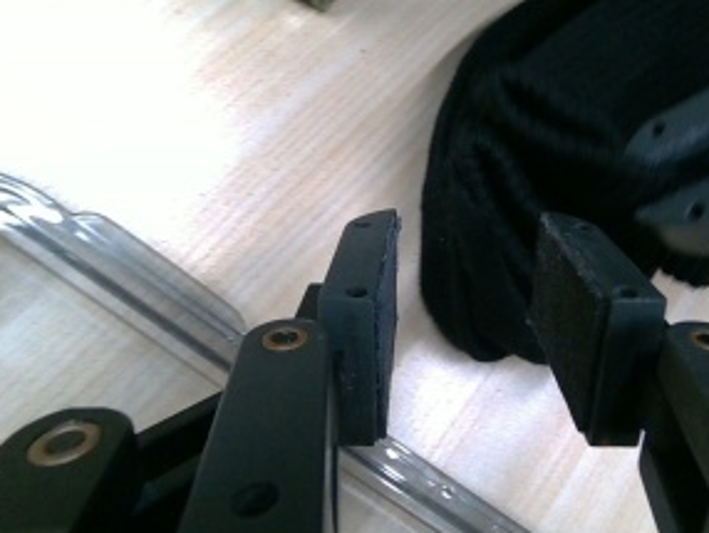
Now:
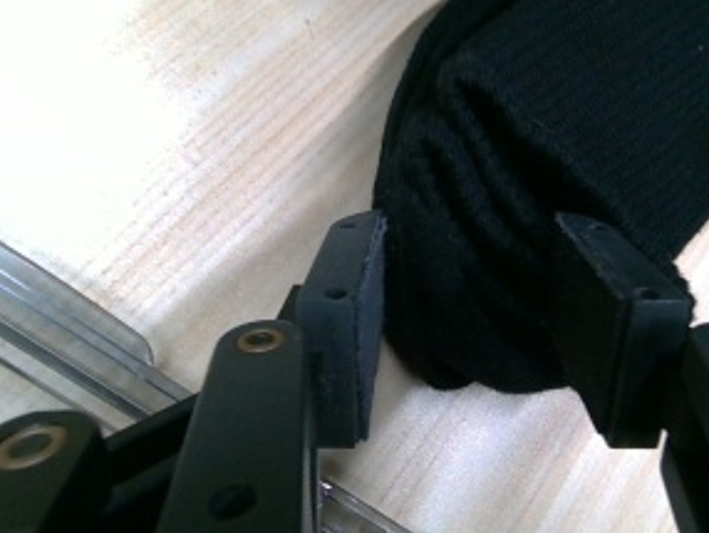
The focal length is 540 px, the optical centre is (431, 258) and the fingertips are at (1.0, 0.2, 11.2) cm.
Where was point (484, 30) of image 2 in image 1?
[515, 58]
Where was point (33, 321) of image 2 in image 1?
[152, 295]
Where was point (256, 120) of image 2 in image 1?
[322, 134]
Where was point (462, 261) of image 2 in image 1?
[503, 248]
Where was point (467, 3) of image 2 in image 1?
[499, 34]
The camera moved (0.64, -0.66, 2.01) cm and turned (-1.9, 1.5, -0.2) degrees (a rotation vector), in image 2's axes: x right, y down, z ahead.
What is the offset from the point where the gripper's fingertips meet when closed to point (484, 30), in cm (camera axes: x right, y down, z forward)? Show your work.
Match in image 1: (515, 58)
Lens distortion: small
With the camera's turn undone = (515, 58) rotated by (1.9, -1.5, 0.2) degrees = (502, 38)
Disparity in x = 502 - 484 = 18 px
Pixels from centre = 502 - 431 = 71 px
Depth = (focal length × move right - pixels from centre × move ahead) / disparity = (540 × 0.64 - 71 × 2.01) / 18 = (345.6 - 142.71) / 18 = 202.89 / 18 = 11.3 cm
Right of the camera = (x - centre x) × depth / focal length = (484 - 431) × 11.3 / 540 = 1.1 cm
Down from the camera = (y - centre y) × depth / focal length = (30 - 258) × 11.3 / 540 = -4.8 cm
Offset = (right, down, depth) - fingertips = (1.1, -4.8, 11.3) - (1.0, 0.2, 11.2) = (0.1, -5.0, 0.1) cm
Between the fingers? no
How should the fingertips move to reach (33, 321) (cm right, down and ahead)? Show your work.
Match in image 1: (152, 295)
Lens distortion: small
With the camera's turn undone = (152, 295) rotated by (1.9, -1.5, 0.2) degrees = (134, 276)
Disparity in x = 134 - 33 = 101 px
Pixels from centre = 134 - 431 = -297 px
Depth = (focal length × move right - pixels from centre × move ahead) / disparity = (540 × 0.64 - (-297) × 2.01) / 101 = (345.6 - (-596.97)) / 101 = 942.57 / 101 = 9.3 cm
Right of the camera = (x - centre x) × depth / focal length = (33 - 431) × 9.3 / 540 = -6.9 cm
Down from the camera = (y - centre y) × depth / focal length = (321 - 258) × 9.3 / 540 = 1.1 cm
Offset = (right, down, depth) - fingertips = (-6.9, 1.1, 9.3) - (1.0, 0.2, 11.2) = (-7.9, 0.9, -1.9) cm
Between the fingers? no
